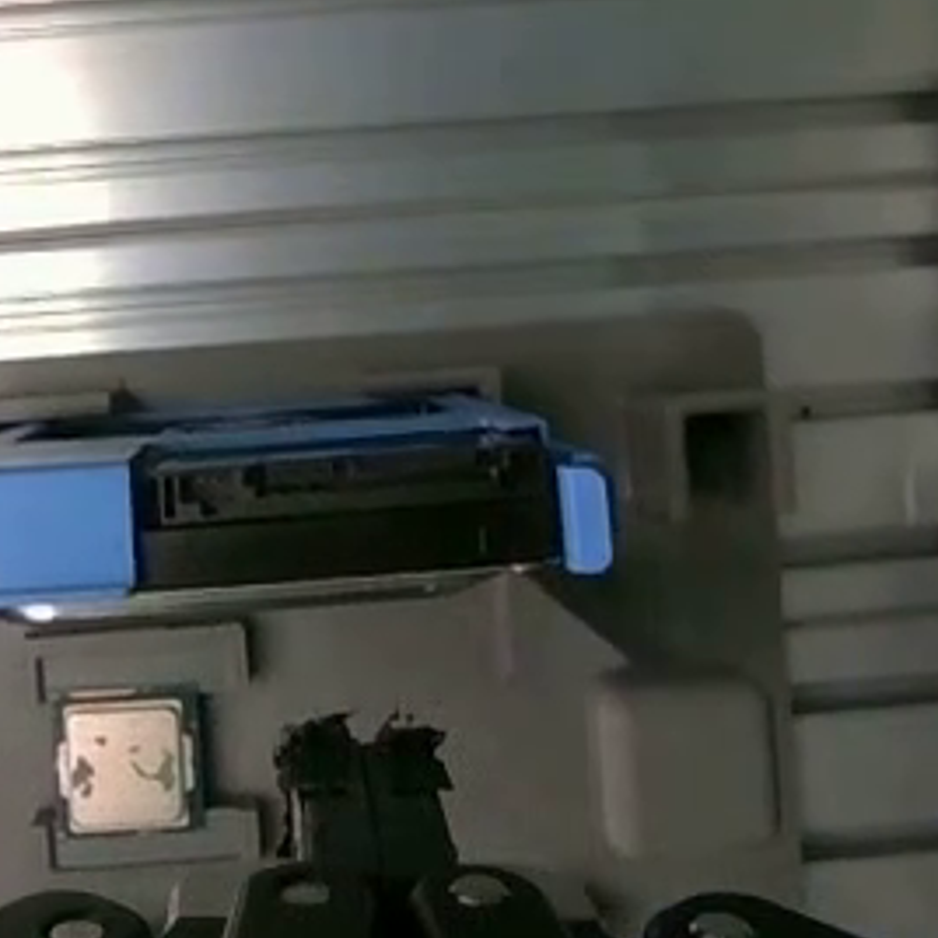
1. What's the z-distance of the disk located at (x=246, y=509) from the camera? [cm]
About 21.9 cm from the camera.
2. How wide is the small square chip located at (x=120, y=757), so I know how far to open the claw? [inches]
1.4 in or so.
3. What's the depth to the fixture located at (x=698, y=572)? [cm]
Close to 36.9 cm.
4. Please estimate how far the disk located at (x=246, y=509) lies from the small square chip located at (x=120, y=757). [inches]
Around 6.3 in, point to point.
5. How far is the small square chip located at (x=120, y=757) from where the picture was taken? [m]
That's 0.350 m.
